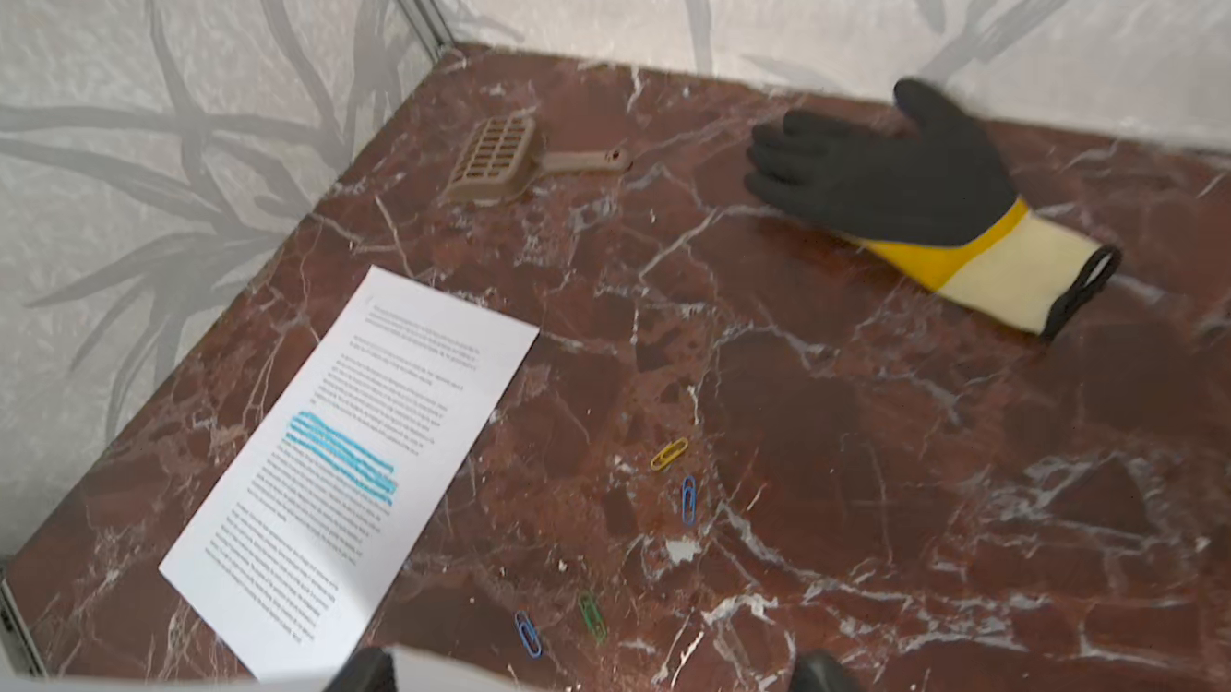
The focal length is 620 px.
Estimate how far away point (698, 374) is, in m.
0.438
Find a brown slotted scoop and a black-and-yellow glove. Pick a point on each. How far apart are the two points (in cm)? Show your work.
Brown slotted scoop: at (506, 160), depth ≈ 59.7 cm
Black-and-yellow glove: at (917, 197), depth ≈ 41.3 cm
Gap across the image ≈ 30.4 cm
Depth gap = 59.7 - 41.3 = 18.4 cm
Total distance = √(gap across the image² + depth gap²) = √(30.4² + 18.4²) = 35.5 cm
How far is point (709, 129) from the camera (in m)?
0.556
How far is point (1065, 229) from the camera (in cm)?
40.1
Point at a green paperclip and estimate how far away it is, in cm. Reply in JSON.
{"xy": [585, 602], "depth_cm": 38.4}
